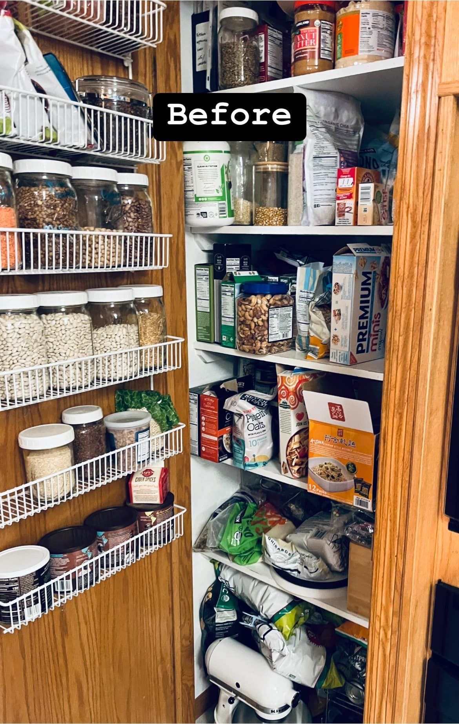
Question: Let me know the depth of the glass jar with white lid near [67, 338].
Answer: Roughly 149cm

Question: Say the depth of the cracker box near [359, 302].
Answer: Roughly 166cm

Question: quick check: the green box near [204, 302] or the glass jar near [46, 211] closer to cam?
Answer: The glass jar

Question: Compare the depth of the a-sha noodle box near [341, 450] and point [39, 184]. Which is farther?
Answer: The a-sha noodle box near [341, 450]

Question: I'm trying to figure out how much farther back the protein powder tub near [207, 184] is than point [94, 140]. Any idea?
Answer: Roughly 29cm

Question: distance camera point [166, 78]
Answer: Roughly 175cm

